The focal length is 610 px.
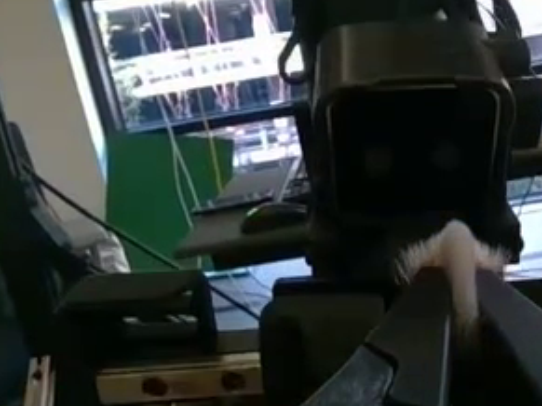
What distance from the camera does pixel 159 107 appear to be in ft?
11.911

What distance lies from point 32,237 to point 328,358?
577 mm

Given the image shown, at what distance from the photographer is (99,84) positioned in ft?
11.802

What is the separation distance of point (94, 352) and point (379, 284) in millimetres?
74

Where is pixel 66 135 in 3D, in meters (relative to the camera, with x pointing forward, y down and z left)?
(3.454, -0.360, 1.037)

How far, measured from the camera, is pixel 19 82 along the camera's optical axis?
3399 mm

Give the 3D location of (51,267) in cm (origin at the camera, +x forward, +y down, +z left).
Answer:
(66.7, 6.4, 21.3)

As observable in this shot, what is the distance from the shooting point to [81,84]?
3459 millimetres

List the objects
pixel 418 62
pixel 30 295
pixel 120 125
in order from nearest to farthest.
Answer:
pixel 418 62 < pixel 30 295 < pixel 120 125

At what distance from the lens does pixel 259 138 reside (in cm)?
352.7

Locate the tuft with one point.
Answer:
[444, 252]

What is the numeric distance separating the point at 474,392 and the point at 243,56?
137.56 inches

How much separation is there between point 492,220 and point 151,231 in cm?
321.6

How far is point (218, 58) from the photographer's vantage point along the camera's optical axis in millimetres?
3498

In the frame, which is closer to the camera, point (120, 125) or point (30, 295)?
point (30, 295)

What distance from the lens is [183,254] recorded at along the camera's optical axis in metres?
1.135

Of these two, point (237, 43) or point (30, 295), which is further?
point (237, 43)

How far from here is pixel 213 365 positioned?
0.518 feet
